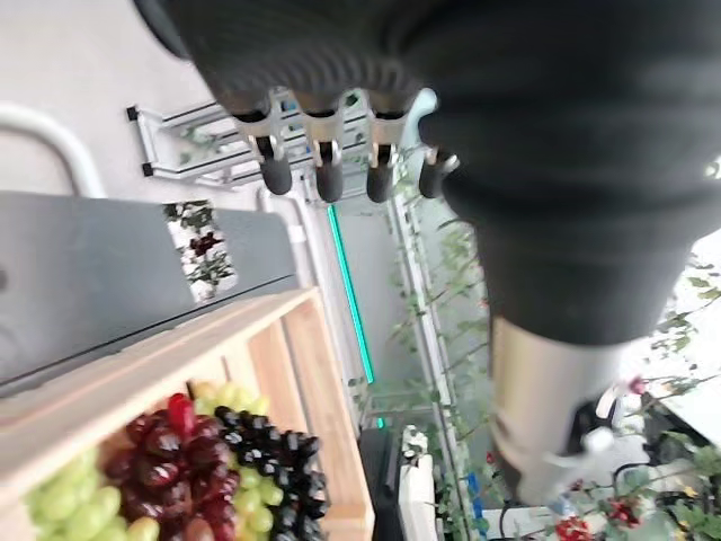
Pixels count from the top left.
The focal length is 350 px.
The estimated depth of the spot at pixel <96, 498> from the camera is 21.0 cm.
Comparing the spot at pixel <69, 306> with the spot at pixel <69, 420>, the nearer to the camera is the spot at pixel <69, 420>.
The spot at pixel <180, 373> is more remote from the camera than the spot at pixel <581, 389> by 9.7 cm.
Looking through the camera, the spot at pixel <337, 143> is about 16.0 cm away.
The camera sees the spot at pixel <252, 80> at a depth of 8.7 cm.
